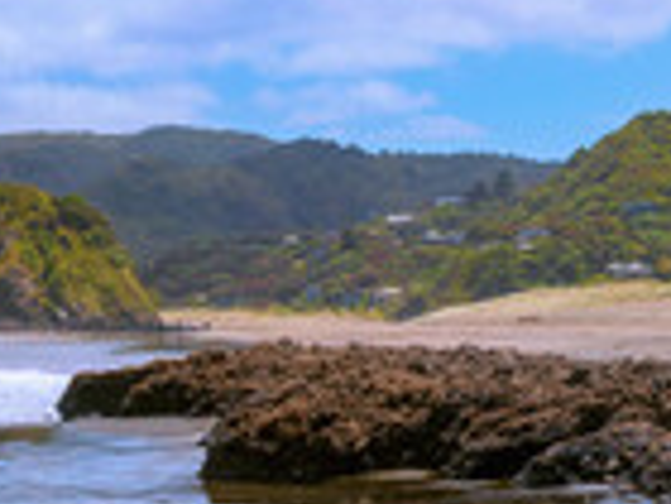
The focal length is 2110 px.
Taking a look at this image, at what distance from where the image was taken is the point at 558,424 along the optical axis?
1796 centimetres

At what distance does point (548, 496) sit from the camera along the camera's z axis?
16249mm

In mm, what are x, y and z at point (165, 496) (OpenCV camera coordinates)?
(-1412, 2029, 17419)

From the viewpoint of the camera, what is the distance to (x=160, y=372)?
2809 centimetres

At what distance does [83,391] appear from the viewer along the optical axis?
28370mm

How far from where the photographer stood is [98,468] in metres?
20.3

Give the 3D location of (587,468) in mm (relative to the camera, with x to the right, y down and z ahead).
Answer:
(2006, 1726, 16817)

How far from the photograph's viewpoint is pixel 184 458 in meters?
21.0

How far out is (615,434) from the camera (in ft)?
56.1

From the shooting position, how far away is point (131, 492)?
1785cm

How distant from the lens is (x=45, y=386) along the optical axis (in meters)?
40.6

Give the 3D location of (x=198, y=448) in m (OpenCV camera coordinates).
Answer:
(-1.44, 2.07, 22.08)
